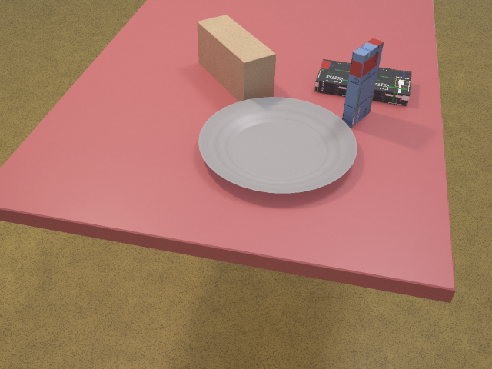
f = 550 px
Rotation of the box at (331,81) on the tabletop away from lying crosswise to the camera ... 15°
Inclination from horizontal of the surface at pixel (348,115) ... 90°
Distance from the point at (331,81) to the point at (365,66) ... 14.6 centimetres
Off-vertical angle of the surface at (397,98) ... 0°
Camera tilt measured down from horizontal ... 42°
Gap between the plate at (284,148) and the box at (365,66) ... 1.1 centimetres
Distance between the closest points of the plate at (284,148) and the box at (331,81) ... 6.9 centimetres
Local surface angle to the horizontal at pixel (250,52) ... 0°
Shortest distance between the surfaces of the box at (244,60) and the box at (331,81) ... 8.3 centimetres
